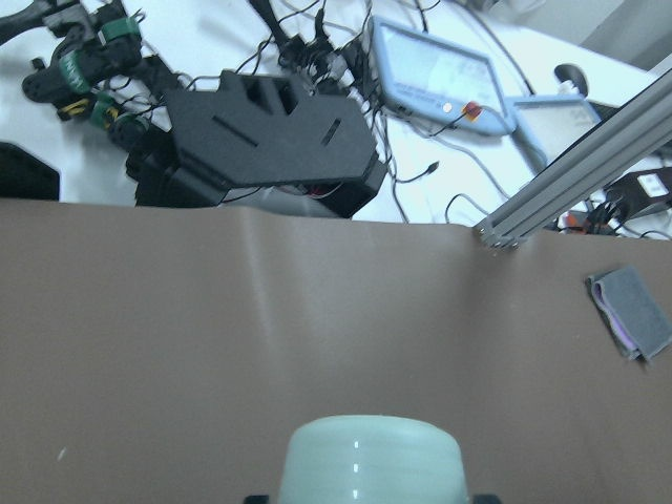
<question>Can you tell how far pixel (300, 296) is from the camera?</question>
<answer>It's roughly 47 centimeters from the lens.</answer>
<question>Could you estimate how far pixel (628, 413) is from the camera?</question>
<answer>About 60 centimeters from the camera.</answer>
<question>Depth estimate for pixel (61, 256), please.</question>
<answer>The camera is 39 centimeters from pixel (61, 256).</answer>
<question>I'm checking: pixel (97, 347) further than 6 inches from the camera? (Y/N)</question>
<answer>Y</answer>
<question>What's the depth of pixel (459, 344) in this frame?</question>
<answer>I'd estimate 53 centimeters.</answer>
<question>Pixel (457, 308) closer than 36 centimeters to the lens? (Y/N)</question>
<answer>N</answer>
